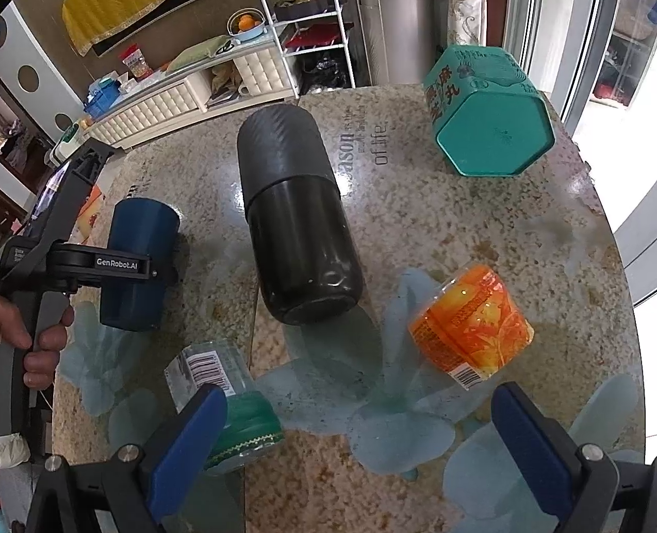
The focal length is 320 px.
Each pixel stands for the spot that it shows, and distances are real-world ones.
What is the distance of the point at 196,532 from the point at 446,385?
244mm

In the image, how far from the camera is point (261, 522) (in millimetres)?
177

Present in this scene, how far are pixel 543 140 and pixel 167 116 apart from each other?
2.165 m

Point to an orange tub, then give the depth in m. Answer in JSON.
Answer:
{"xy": [472, 326], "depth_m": 0.149}

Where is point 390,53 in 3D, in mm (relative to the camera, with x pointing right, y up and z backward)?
(257, 1004, -1212)

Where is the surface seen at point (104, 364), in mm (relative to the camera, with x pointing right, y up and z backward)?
(-252, -100, -274)

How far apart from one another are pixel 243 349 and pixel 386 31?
146.0 cm

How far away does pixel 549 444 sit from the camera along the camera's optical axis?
2.40 inches

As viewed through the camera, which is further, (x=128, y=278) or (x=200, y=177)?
(x=200, y=177)

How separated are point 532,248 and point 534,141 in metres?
0.093

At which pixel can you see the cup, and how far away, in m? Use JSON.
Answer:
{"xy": [141, 224], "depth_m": 0.252}

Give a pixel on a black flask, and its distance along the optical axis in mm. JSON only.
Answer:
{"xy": [296, 218], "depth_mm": 200}

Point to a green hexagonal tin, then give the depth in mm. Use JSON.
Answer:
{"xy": [487, 109], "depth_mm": 194}

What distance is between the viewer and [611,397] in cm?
15.2

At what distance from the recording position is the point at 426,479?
0.553 feet

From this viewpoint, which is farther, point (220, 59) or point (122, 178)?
point (220, 59)

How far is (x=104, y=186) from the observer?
190.2 cm

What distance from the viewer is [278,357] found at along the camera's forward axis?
0.763ft

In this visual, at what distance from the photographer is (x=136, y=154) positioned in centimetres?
44.2

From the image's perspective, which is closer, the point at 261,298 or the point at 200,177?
the point at 261,298

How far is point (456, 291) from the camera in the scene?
0.157 metres
